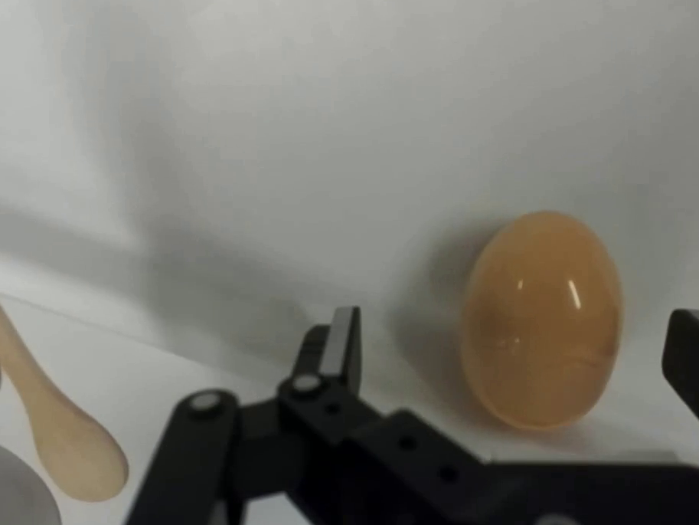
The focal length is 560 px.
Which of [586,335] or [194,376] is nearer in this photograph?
[586,335]

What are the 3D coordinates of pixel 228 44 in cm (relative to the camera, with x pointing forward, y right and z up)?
(16.2, -3.3, 6.1)

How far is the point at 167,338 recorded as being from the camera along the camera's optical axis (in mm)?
168

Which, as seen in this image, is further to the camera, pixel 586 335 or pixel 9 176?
pixel 9 176

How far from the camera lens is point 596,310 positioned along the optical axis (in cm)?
13.4

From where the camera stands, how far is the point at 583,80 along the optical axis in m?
0.151

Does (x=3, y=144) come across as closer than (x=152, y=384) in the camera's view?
Yes

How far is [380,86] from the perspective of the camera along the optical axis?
160 mm

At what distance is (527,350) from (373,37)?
0.094 meters

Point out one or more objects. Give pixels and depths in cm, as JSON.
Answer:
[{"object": "wooden spoon", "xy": [59, 424], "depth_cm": 22.2}]

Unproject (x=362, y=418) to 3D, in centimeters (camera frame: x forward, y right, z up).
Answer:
(10.5, 0.3, -2.9)

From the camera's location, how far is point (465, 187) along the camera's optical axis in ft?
0.545

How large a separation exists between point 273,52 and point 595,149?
3.77 inches

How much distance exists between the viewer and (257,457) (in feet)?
0.367

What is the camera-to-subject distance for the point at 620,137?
155 mm

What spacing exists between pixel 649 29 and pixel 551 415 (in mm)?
107

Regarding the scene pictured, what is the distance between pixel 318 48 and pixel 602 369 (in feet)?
0.379

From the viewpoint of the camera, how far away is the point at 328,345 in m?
0.135
